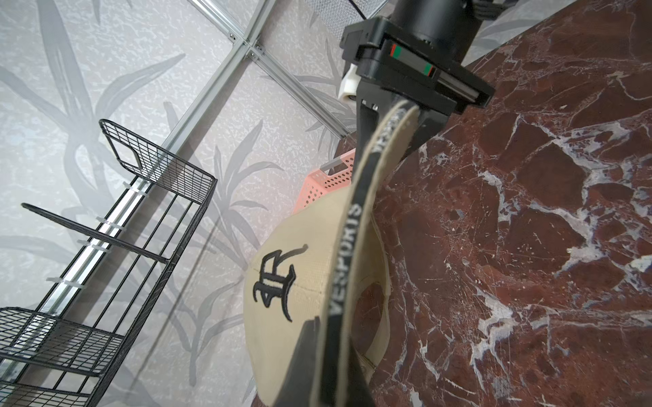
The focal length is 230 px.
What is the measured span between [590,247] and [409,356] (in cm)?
22.3

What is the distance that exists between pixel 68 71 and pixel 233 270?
1.610 ft

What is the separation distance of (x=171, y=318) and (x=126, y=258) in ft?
0.469

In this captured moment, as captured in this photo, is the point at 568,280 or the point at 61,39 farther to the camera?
the point at 61,39

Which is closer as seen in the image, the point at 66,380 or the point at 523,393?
the point at 523,393

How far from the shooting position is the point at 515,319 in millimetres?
238

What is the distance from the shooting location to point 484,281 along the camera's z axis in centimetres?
27.5

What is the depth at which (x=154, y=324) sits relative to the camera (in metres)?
0.452

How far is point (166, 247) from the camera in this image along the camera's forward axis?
476 mm

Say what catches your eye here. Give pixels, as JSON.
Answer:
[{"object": "printed black band", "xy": [347, 253]}]

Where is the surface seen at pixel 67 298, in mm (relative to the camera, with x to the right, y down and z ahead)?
(-411, 144, 365)

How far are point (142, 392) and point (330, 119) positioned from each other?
78.4cm

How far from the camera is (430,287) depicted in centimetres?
32.0

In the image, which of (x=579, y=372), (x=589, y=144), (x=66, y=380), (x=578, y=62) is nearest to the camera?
(x=579, y=372)

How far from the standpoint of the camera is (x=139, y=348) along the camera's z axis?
1.417 feet

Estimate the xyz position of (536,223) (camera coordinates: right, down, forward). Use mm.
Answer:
(243, 23, 262)

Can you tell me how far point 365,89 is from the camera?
0.583ft

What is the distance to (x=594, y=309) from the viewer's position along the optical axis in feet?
0.664
